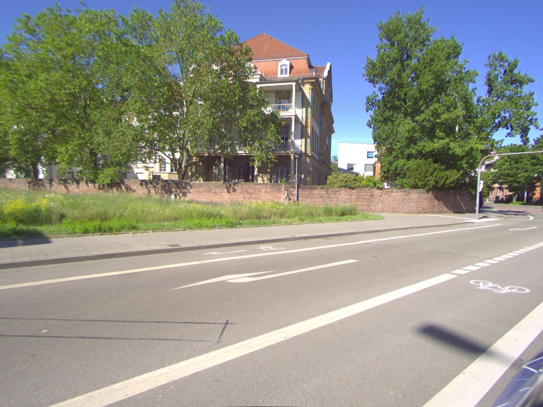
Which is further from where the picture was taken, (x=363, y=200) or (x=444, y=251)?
(x=363, y=200)

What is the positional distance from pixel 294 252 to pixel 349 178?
21982mm

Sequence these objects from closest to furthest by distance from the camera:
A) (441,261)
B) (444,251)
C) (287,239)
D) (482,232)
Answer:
(441,261), (444,251), (287,239), (482,232)

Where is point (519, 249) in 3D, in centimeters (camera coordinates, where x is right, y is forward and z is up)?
(777, 1080, -139)

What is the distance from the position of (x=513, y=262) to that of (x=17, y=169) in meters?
67.9

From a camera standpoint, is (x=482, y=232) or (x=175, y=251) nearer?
(x=175, y=251)

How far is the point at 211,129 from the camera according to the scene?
28.6 meters

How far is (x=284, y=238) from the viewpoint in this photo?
1222 centimetres

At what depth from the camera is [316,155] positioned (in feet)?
163

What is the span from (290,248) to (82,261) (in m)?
5.55

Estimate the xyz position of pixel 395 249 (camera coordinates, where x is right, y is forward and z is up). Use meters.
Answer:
(3.78, 10.43, -1.35)

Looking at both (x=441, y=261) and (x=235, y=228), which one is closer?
(x=441, y=261)

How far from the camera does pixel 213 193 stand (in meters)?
31.5

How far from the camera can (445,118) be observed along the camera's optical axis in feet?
103

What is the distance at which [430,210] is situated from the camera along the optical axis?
108ft

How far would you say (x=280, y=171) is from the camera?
143 ft

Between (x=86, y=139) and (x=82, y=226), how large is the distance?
26667mm

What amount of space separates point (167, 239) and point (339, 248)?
5.37 m

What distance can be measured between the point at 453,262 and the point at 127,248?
824 centimetres

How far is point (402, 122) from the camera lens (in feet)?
109

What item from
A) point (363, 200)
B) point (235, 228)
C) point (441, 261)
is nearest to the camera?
point (441, 261)

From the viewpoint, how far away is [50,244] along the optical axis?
8.84 meters

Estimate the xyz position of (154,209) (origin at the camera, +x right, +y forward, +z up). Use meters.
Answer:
(-5.18, 14.78, -0.26)
